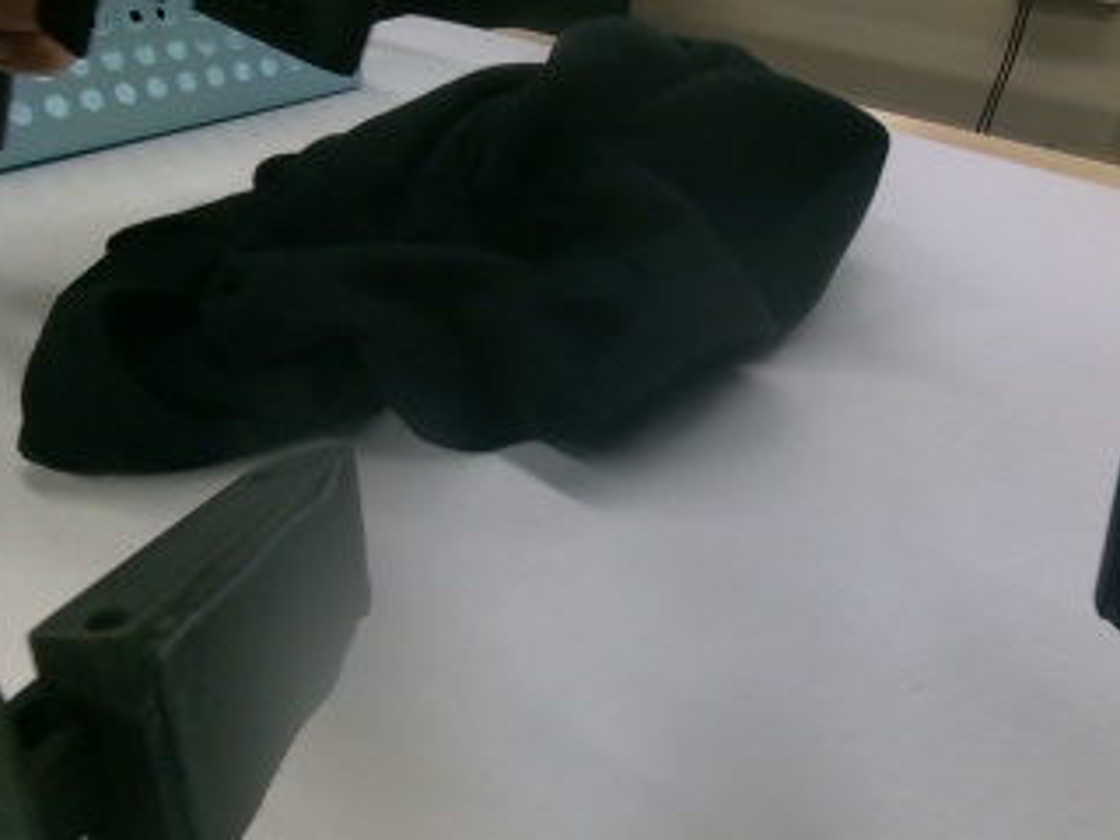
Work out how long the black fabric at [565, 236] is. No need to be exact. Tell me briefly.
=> It's 24 cm long.
